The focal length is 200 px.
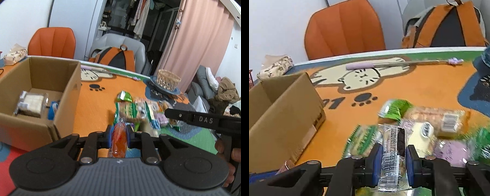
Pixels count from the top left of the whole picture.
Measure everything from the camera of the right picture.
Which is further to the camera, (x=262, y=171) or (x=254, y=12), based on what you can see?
(x=254, y=12)

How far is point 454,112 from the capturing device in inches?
10.15

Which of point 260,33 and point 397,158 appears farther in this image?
point 260,33

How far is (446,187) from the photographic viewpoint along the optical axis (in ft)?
0.22

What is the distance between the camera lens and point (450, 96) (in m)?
0.33

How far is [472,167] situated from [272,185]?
88 millimetres

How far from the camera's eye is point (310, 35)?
114.5cm

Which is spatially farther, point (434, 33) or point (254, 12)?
point (254, 12)

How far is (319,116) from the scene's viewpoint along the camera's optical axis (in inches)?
14.54

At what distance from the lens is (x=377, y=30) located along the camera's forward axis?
1.07 metres

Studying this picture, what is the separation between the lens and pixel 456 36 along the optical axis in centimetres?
66.4

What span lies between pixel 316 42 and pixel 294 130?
95.7 centimetres

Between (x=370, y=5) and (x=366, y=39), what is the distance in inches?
7.97

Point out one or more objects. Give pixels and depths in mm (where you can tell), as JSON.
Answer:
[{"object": "box", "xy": [278, 121], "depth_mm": 278}, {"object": "clear-wrapped dark snack bar", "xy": [392, 154]}]

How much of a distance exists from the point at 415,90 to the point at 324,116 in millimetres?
179

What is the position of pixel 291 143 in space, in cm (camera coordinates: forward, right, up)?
(29.2, -12.2, -6.9)

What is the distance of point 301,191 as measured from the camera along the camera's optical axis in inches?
2.63

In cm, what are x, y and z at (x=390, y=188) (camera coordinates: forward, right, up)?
(12.0, 1.2, -5.8)
